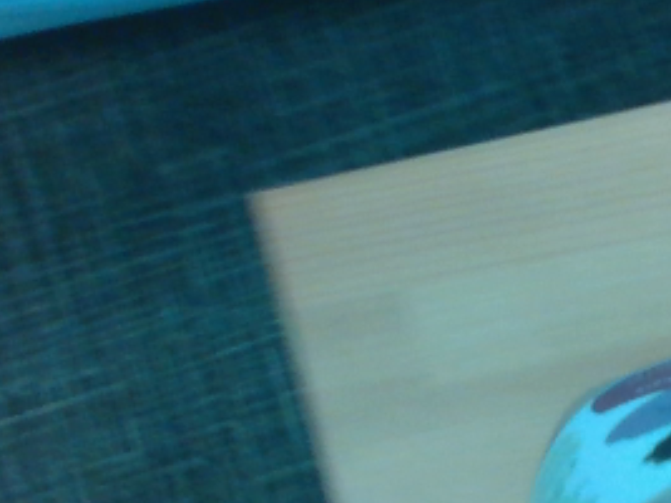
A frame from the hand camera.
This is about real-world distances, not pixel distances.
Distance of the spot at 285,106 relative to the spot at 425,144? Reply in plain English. The distance is about 3.8 inches.
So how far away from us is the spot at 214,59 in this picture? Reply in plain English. 40.4 inches from the camera.
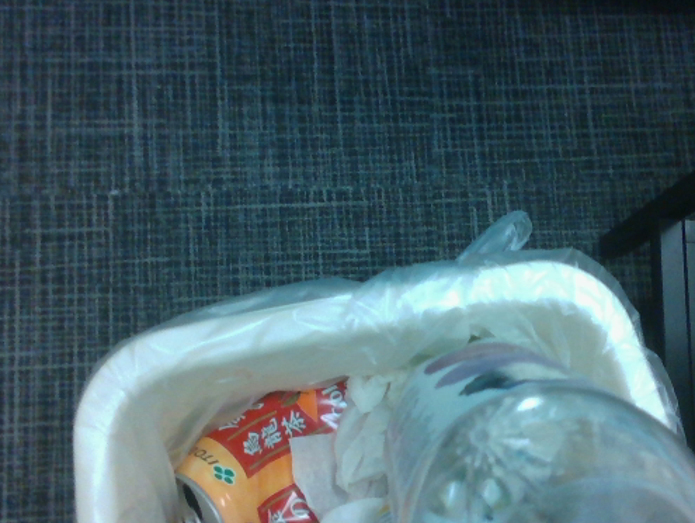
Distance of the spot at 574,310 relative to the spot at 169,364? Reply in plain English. The distance is about 6.6 inches.
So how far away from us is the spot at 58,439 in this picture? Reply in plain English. 27.9 inches from the camera.
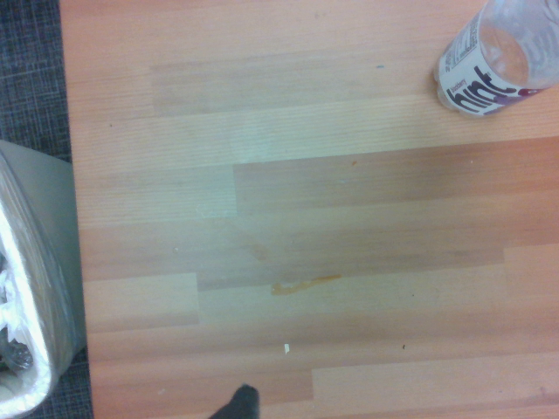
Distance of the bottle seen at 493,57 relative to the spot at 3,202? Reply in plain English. The distance is about 15.7 inches.
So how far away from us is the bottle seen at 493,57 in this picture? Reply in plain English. 13.0 inches from the camera.
